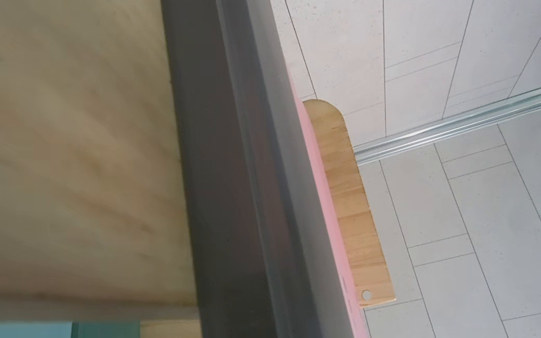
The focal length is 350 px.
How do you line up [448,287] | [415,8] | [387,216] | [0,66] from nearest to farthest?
[0,66] → [415,8] → [448,287] → [387,216]

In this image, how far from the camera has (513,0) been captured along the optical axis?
47.1cm

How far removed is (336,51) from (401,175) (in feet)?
1.206

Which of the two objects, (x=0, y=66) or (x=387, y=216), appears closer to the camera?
(x=0, y=66)

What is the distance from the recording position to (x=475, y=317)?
0.658 m

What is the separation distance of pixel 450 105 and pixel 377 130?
14.4 centimetres

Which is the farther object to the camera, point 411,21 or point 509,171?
point 509,171

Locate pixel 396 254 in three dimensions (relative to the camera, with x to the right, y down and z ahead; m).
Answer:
(0.262, 0.169, 0.728)

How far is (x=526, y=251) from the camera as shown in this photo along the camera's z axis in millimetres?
663

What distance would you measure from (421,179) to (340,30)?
414 mm

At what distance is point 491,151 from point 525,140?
0.065 m

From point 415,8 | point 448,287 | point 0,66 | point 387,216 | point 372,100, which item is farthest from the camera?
point 387,216

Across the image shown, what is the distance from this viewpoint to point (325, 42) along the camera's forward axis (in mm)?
487

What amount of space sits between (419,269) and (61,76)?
29.94 inches

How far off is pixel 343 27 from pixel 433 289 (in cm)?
51.3

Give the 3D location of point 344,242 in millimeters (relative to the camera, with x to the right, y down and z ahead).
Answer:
(63, 60, 299)

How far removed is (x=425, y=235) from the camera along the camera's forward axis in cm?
72.2

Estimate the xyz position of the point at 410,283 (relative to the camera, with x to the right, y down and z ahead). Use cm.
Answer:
(28.2, 21.9, 70.6)

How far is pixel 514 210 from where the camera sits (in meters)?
0.687

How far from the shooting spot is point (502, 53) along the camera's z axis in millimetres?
573

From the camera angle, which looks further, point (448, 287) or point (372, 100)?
point (448, 287)

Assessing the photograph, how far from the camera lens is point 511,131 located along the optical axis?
72.6 cm

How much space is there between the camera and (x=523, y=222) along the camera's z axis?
2.223ft
